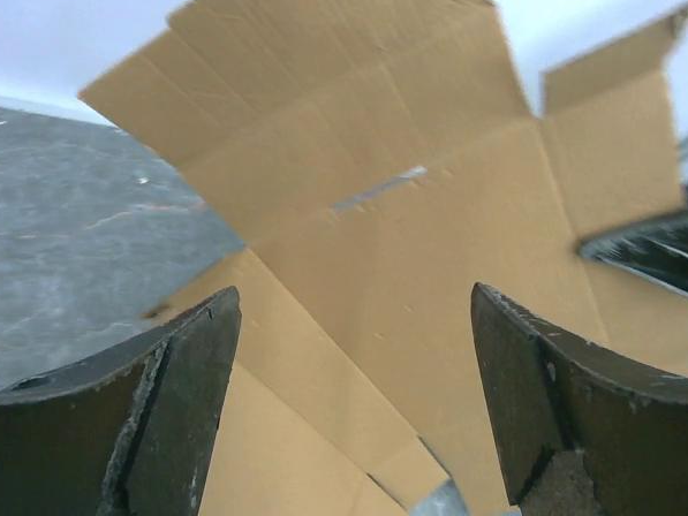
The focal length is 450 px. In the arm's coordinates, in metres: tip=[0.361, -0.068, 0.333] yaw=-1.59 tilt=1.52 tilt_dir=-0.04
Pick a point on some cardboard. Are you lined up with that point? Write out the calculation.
Cardboard: pixel (303, 83)
Going straight down, the gripper lands at: (238, 443)
Gap right in the image ≈ -0.025 m (measured in the arm's xy plane; from this camera angle, the point appears right of the landing spot)
Gap up in the image ≈ 0.108 m
Image right, in the arm's axes = (cos(yaw), sin(yaw)) = (cos(-1.59), sin(-1.59)) = (-0.019, -1.000)
Image up, in the arm's axes = (-sin(yaw), cos(yaw)) = (1.000, -0.019)
Move = gap right × image right + gap up × image up = -0.025 × (-0.019, -1.000) + 0.108 × (1.000, -0.019) = (0.108, 0.023) m
Goal = tip + move = (0.361, -0.068) + (0.108, 0.023) = (0.469, -0.045) m
Distance to move = √(0.108² + 0.023²) = 0.110 m
Lined up (within 0.02 m)? 0.110 ≥ 0.02, so no
